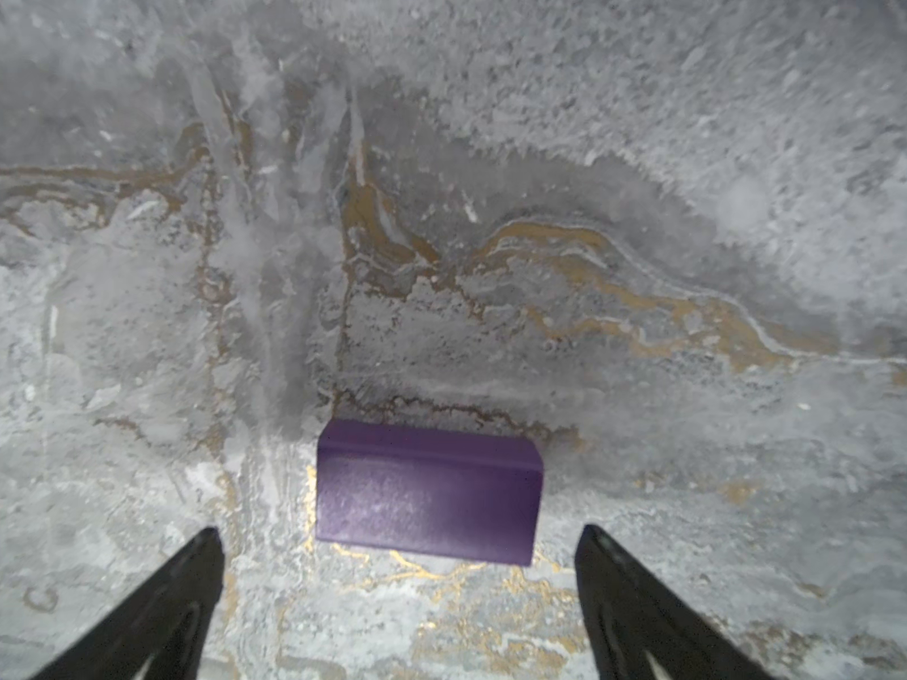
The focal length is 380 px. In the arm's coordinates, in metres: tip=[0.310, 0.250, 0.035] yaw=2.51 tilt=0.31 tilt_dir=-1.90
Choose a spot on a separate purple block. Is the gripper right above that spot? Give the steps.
Separate purple block: pixel (428, 492)
Spot straight below the gripper: (409, 525)
Gap right in the picture ≈ 0.005 m
Gap up in the picture ≈ 0.010 m
Picture right, in the arm's axes = (cos(yaw), sin(yaw)) = (cos(2.51), sin(2.51)) = (-0.807, 0.590)
Picture up, in the arm's axes = (-sin(yaw), cos(yaw)) = (-0.590, -0.807)
Move = gap right × picture right + gap up × picture up = 0.005 × (-0.807, 0.590) + 0.010 × (-0.590, -0.807) = (-0.010, -0.005) m
New position = tip + move = (0.310, 0.250) + (-0.010, -0.005) = (0.300, 0.245) m
Length of the move = √((-0.010)² + (-0.005)²) = 0.011 m
Lined up (within 0.02 m)? 0.011 < 0.02, so yes
